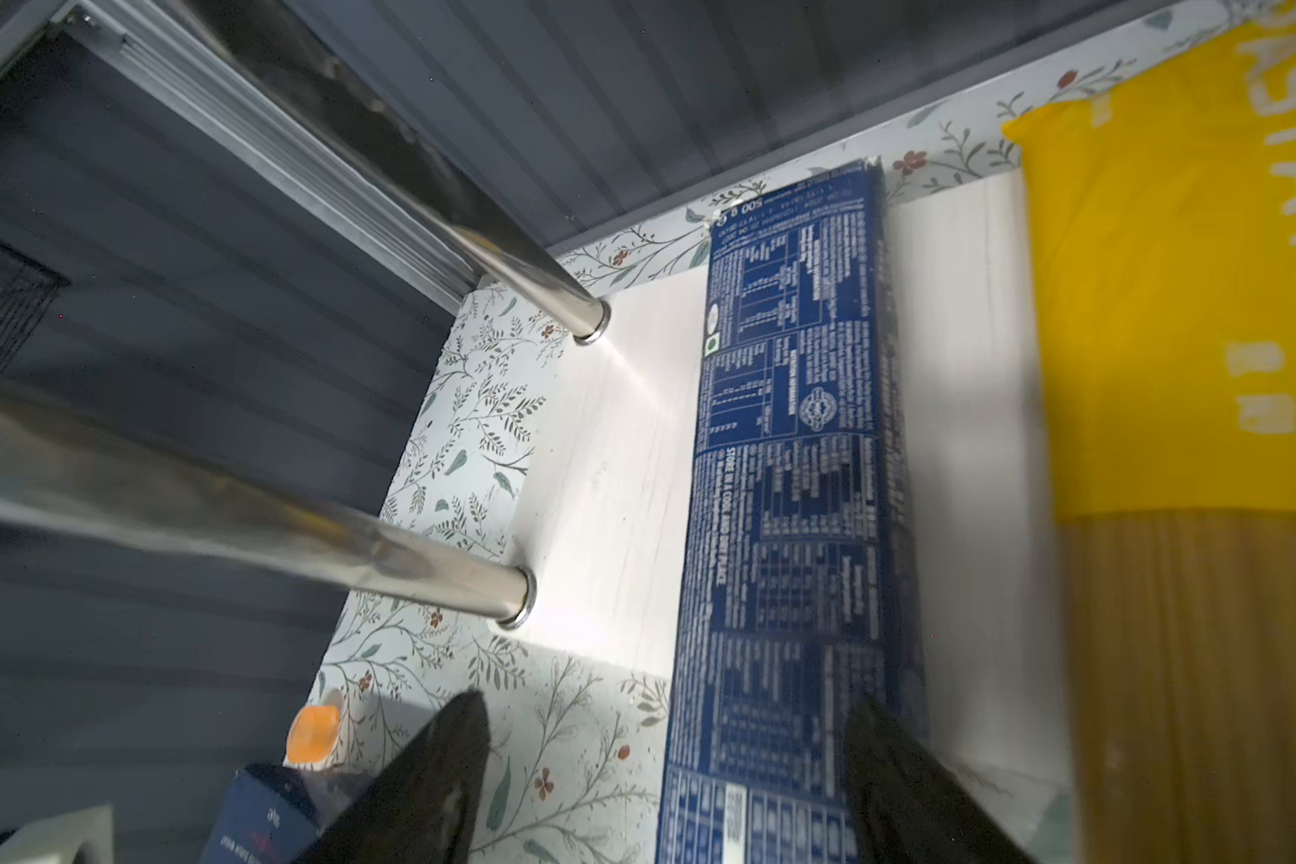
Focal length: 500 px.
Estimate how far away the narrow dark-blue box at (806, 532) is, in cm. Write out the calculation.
Physical size ≈ 7.2 cm
Edges: (687, 521), (910, 542)
Size in the image = √((910 - 687)² + (542 - 521)²) = 224 px
Distance = focal length × physical size / size in the image = 500 × 7.2 / 224 = 16.1 cm
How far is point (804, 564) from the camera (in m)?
0.150
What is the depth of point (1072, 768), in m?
0.126
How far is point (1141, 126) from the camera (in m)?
0.159
